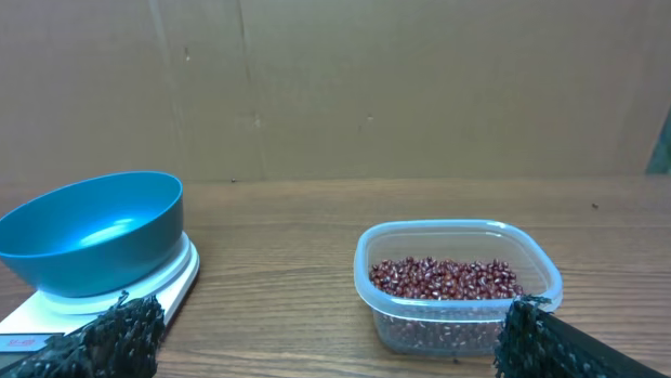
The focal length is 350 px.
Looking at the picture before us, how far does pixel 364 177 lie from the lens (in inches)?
24.92

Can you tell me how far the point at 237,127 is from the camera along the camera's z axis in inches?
24.08

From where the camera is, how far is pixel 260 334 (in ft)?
1.074

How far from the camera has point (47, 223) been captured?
14.87 inches

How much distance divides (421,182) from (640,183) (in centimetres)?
34.3

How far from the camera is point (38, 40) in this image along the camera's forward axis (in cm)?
57.3

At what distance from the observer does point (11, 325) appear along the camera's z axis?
323 mm

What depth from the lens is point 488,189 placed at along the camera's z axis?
56.7 cm

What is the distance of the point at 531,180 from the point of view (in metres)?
0.587

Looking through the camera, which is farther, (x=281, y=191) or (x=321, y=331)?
(x=281, y=191)

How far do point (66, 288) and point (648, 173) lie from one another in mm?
818

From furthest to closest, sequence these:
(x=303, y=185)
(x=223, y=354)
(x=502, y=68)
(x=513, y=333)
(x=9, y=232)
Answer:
(x=303, y=185) > (x=502, y=68) > (x=9, y=232) > (x=223, y=354) > (x=513, y=333)

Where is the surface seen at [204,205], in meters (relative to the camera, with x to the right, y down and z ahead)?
(-0.214, 0.026, 0.572)

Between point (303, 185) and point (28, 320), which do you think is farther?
point (303, 185)

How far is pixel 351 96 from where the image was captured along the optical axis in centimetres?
57.3

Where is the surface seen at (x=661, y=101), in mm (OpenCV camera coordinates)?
(501, -135, 534)

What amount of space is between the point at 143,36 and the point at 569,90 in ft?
2.217

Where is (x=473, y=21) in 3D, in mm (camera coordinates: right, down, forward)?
(201, -245, 509)

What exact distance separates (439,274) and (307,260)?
166mm

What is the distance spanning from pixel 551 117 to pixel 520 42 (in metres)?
0.133

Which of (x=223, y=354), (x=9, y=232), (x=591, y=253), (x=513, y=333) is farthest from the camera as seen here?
(x=591, y=253)

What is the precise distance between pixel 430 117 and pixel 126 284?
478 millimetres
